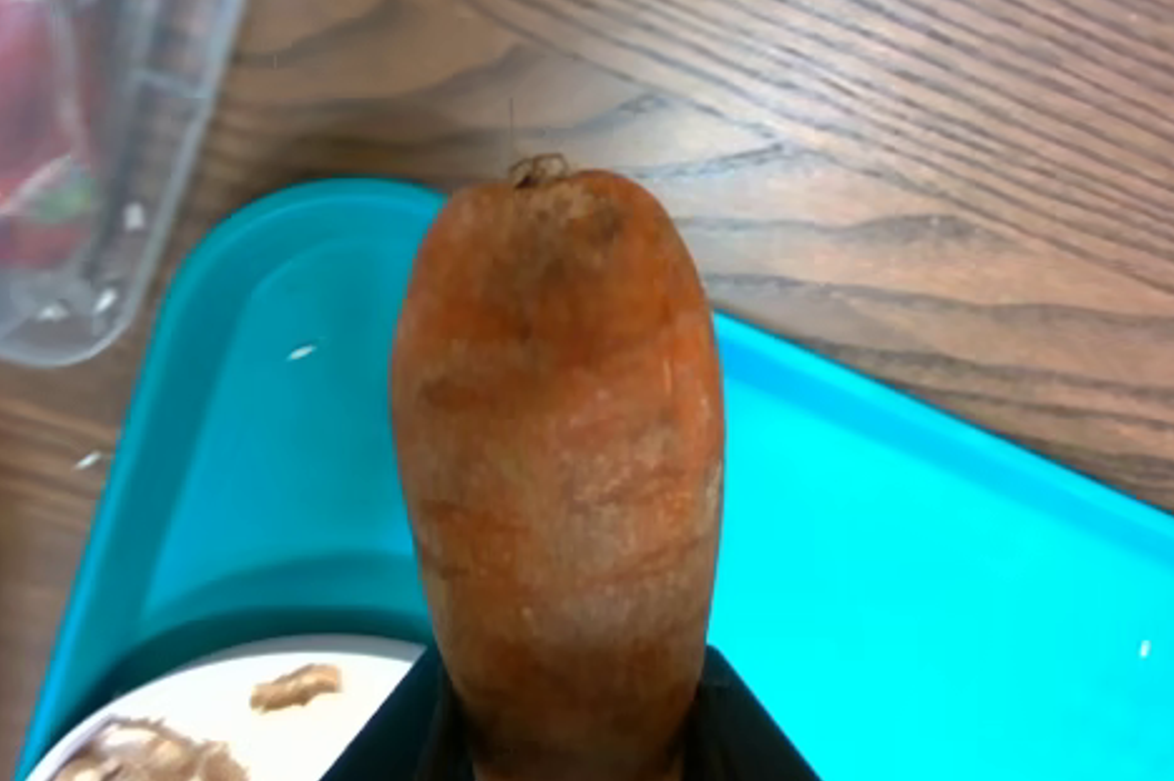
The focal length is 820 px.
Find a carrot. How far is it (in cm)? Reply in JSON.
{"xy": [554, 372], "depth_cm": 6.5}
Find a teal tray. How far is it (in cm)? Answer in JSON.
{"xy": [1039, 669], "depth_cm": 24.4}
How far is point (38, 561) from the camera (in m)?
0.216
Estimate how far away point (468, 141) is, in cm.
18.8
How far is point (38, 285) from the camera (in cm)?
18.7
